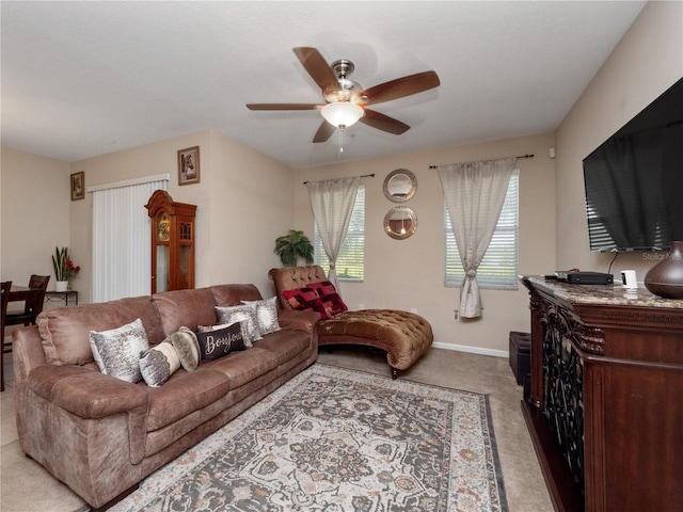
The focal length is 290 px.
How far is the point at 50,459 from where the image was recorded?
1.52 meters

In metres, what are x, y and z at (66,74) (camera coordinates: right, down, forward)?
(-2.24, -1.48, 2.35)

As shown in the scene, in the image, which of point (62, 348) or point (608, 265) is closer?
point (62, 348)

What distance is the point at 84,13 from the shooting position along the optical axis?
1.75 metres

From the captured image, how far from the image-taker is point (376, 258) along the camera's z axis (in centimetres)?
443

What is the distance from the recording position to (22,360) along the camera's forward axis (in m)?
1.63

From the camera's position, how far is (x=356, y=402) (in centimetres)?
243

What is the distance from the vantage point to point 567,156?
3.00 metres

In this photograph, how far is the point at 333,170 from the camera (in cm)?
473

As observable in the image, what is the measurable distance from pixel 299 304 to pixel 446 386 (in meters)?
1.84

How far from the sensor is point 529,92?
260 centimetres

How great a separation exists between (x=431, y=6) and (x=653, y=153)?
1419 millimetres

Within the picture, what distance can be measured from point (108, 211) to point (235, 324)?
307 cm

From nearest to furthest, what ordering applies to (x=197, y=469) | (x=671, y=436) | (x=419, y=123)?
(x=671, y=436), (x=197, y=469), (x=419, y=123)

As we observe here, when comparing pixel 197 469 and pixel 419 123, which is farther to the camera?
pixel 419 123

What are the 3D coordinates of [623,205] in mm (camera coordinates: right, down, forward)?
(1662, -298, 1693)

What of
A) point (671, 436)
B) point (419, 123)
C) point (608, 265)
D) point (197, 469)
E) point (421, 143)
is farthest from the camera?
point (421, 143)

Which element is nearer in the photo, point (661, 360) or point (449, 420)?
point (661, 360)

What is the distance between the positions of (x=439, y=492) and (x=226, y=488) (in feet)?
3.69

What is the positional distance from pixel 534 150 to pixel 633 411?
3.36m

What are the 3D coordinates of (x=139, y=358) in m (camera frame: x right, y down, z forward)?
(-1.33, 0.68, 1.89)

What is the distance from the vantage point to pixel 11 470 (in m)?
1.65

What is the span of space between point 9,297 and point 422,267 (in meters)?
4.52
